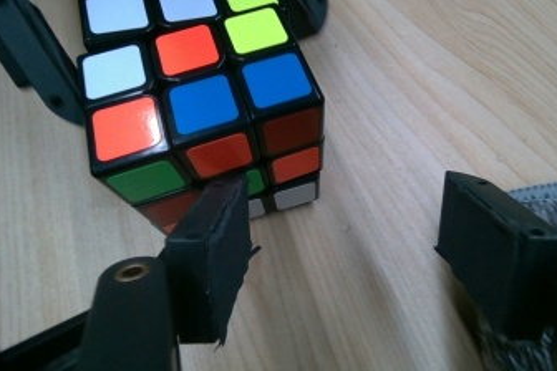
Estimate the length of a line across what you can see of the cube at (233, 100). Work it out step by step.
Real size: about 4.9 cm
Edge pixels: (87, 119), (319, 90)
Size in the image = sqrt((319 - 87)^2 + (119 - 90)^2) = 234 px
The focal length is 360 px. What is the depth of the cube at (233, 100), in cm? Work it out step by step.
Distance = focal length * real size / size in the image = 360 * 4.9 / 234 = 7.5 cm
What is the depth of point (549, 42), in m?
0.190
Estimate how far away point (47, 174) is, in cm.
13.7
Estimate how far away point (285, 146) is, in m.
0.096
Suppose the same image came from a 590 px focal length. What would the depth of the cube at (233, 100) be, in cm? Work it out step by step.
Distance = focal length * real size / size in the image = 590 * 4.9 / 234 = 12.4 cm
